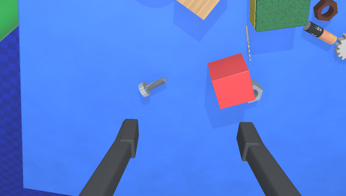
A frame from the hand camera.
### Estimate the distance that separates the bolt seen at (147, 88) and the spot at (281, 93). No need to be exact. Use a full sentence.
Measured in 3D, the distance from the bolt seen at (147, 88) to the spot at (281, 93) is 23 cm.

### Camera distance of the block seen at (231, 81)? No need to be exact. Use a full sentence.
In this image, the depth of the block seen at (231, 81) is roughly 41 cm.

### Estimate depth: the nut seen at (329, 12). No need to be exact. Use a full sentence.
The depth of the nut seen at (329, 12) is 40 cm.

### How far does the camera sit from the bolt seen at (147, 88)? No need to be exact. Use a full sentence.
The bolt seen at (147, 88) appears at a camera distance of 46 cm.

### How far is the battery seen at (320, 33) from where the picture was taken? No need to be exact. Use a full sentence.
Judging by eye, the battery seen at (320, 33) is 41 cm from the camera.

